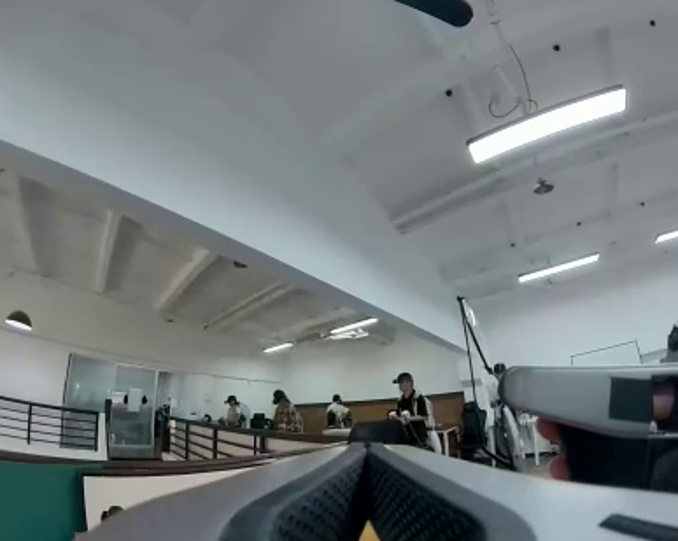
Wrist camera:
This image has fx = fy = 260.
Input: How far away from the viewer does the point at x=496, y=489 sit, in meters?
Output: Estimated at 0.051 m.
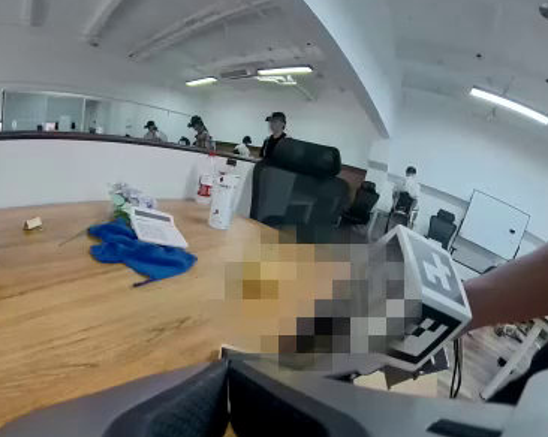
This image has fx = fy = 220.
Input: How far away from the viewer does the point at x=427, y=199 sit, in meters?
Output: Estimated at 3.951 m.
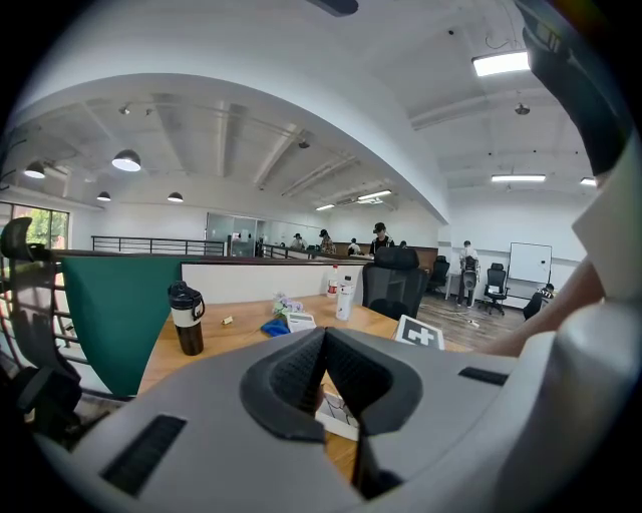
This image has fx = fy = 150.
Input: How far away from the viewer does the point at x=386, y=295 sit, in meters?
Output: Estimated at 1.106 m.
